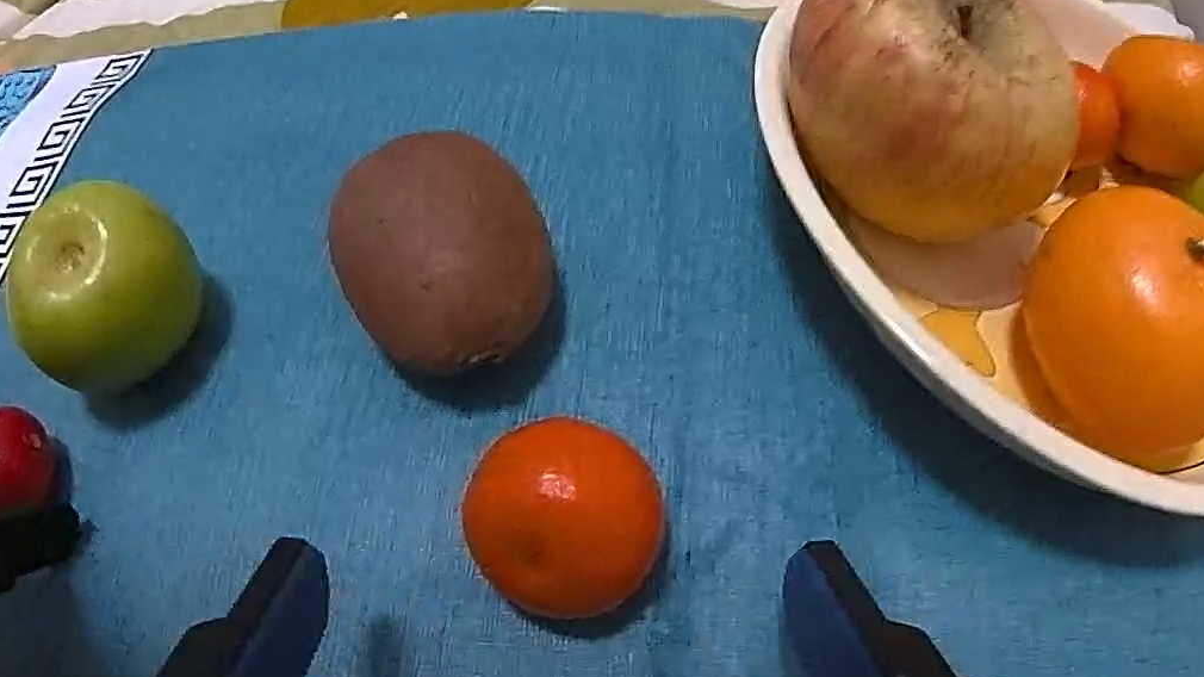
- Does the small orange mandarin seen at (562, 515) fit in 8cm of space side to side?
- yes
